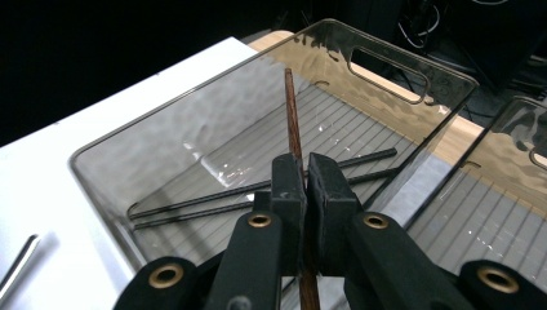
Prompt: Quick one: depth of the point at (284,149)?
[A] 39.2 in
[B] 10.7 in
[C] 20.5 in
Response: [B] 10.7 in

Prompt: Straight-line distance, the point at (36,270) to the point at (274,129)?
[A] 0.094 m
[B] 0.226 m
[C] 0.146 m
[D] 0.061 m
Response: [B] 0.226 m

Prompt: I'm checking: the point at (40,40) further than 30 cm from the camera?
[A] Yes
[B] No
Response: [A] Yes

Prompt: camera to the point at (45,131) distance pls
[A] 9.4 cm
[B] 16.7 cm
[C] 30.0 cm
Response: [C] 30.0 cm

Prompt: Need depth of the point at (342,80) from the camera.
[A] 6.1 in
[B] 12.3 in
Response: [B] 12.3 in

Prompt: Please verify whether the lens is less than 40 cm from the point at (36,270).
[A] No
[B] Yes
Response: [B] Yes

